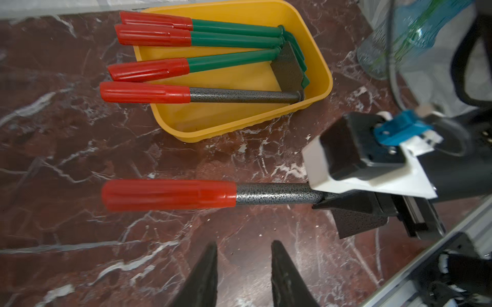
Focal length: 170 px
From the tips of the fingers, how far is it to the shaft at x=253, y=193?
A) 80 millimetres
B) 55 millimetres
A
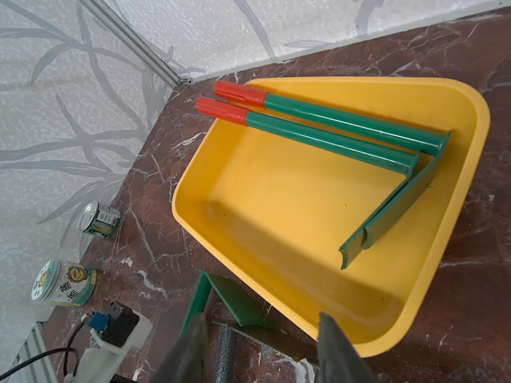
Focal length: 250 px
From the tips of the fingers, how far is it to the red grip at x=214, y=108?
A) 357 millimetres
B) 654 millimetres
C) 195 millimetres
A
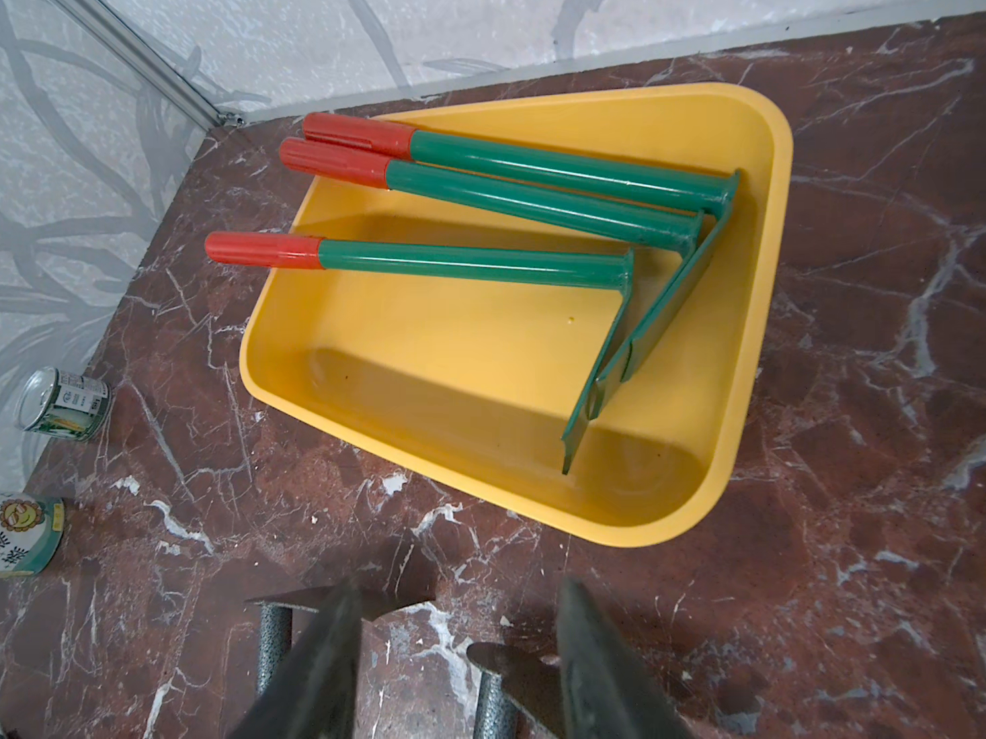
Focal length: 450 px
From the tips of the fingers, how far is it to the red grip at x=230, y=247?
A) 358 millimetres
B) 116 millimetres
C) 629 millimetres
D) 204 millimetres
A
